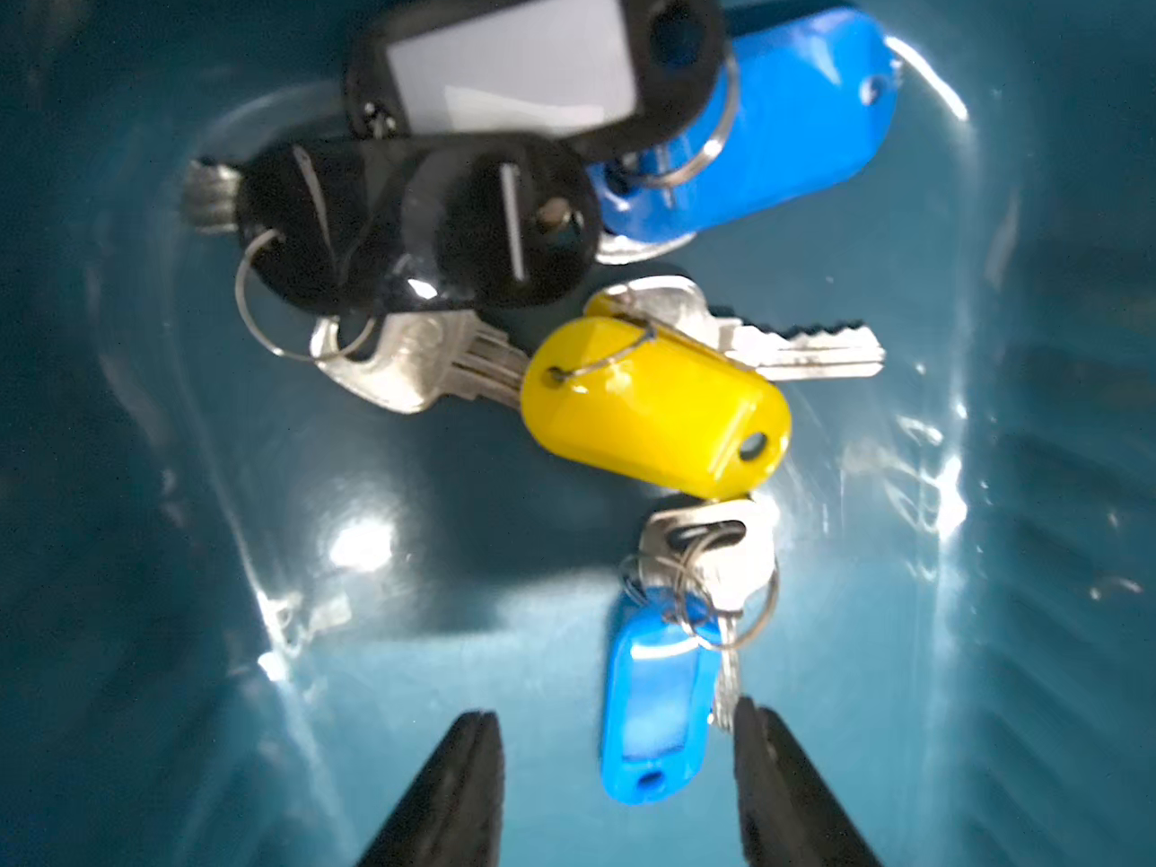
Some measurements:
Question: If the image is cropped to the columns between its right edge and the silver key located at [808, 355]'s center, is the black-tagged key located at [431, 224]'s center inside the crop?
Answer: no

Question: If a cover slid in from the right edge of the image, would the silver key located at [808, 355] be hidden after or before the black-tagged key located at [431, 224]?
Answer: before

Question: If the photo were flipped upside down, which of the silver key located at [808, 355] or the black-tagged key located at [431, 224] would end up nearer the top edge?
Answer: the silver key

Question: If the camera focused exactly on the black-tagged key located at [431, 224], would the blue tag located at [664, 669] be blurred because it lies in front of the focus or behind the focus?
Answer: behind the focus

